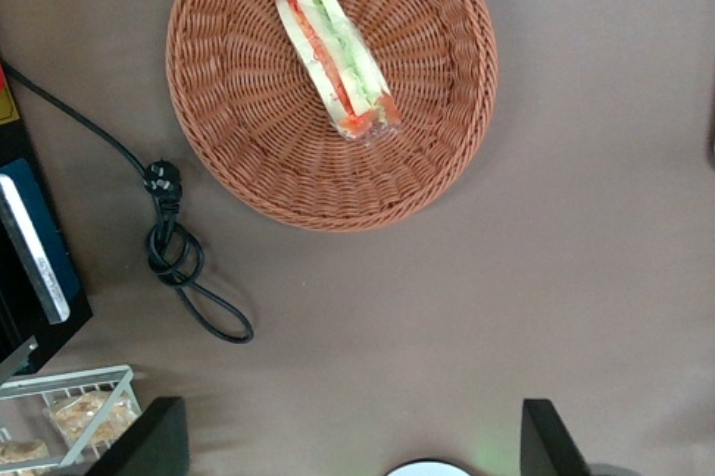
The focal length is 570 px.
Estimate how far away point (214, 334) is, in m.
0.668
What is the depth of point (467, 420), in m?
0.712
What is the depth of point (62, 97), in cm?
56.6
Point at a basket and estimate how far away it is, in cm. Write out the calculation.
Location: (221, 130)
Edges: (166, 60), (496, 60)
Size in pixels = 496 - 166 = 330 px
Physical size ~ 28.8 cm
Depth = focal length * physical size / size in pixels = 570 * 28.8 / 330 = 49.7 cm
